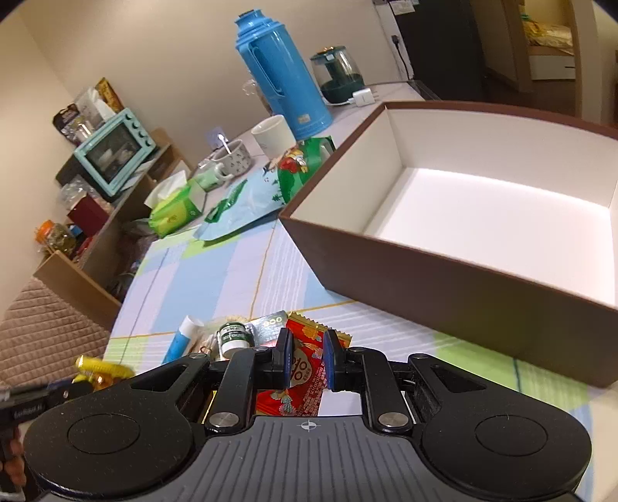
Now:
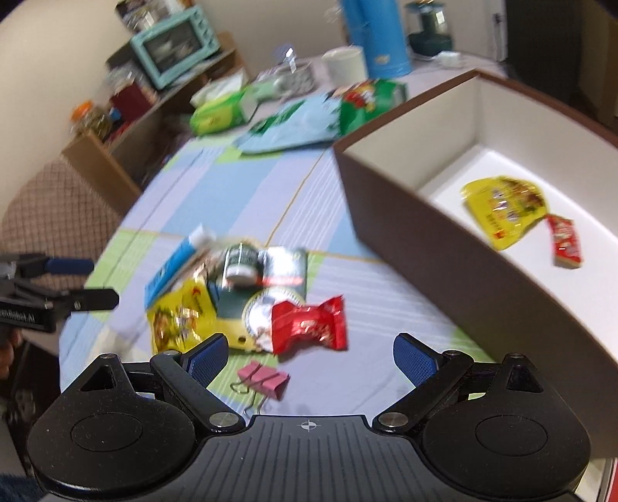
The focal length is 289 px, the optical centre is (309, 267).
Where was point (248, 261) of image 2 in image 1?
[238, 335]
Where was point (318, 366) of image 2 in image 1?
[327, 406]
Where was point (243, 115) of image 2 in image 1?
[196, 207]
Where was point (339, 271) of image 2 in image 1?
[319, 321]
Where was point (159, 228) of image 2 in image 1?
[148, 329]
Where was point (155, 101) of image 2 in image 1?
[110, 210]
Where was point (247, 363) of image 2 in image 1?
hidden
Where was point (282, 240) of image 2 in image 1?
[262, 310]
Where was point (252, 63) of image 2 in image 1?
[189, 154]
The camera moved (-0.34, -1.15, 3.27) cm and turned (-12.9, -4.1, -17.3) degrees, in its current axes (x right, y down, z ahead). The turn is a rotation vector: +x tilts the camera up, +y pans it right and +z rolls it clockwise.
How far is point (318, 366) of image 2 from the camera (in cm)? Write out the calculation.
Same point in image 1: (327, 406)
Lens distortion: too large to triangulate
Depth by eye ≈ 24.6 cm
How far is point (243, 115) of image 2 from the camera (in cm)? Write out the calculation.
Same point in image 1: (196, 207)
Lens distortion: too large to triangulate
Depth by eye ≈ 54.7 cm
